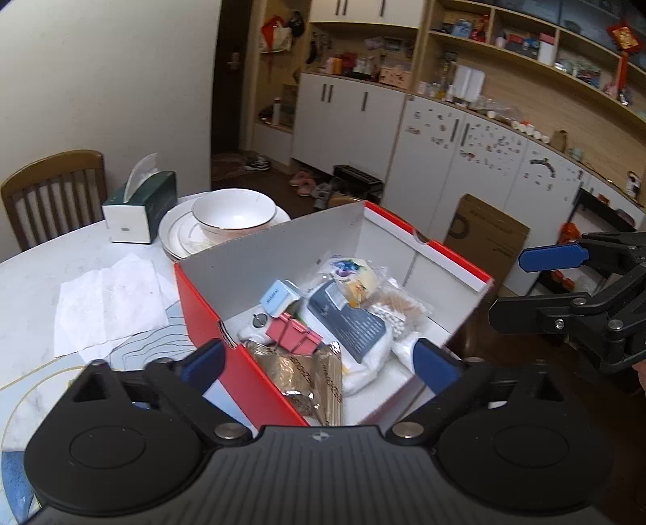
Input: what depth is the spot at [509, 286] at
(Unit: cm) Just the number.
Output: 162.7
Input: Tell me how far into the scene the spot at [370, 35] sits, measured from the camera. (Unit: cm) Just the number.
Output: 188.1
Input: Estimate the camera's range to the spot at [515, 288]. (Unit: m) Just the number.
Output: 1.598
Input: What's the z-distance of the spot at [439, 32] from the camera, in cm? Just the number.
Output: 133.0
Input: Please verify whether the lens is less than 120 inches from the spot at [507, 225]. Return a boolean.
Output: true
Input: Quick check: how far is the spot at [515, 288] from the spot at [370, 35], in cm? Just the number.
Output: 218.3
